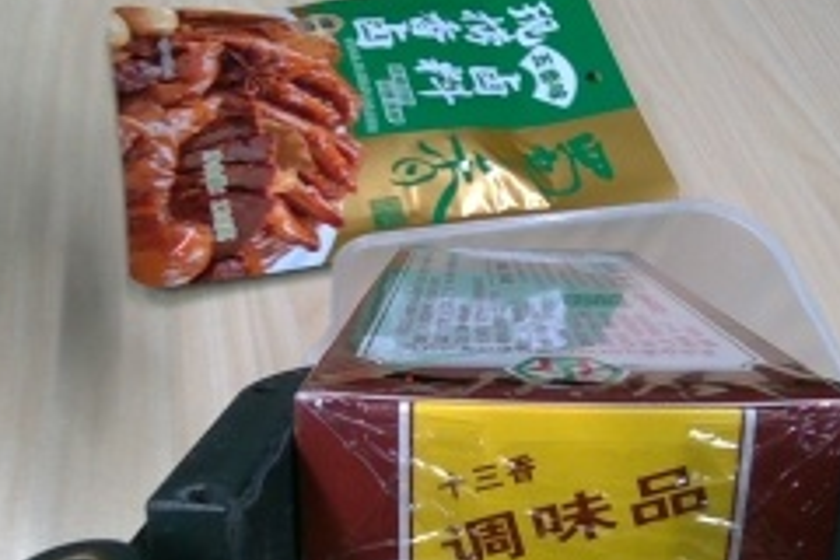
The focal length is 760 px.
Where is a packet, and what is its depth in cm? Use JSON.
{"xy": [421, 106], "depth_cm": 34.0}
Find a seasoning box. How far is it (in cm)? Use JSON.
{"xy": [565, 439], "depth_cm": 7.7}
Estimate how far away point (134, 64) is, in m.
0.337
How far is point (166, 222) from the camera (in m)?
0.300
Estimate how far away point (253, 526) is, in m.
0.069
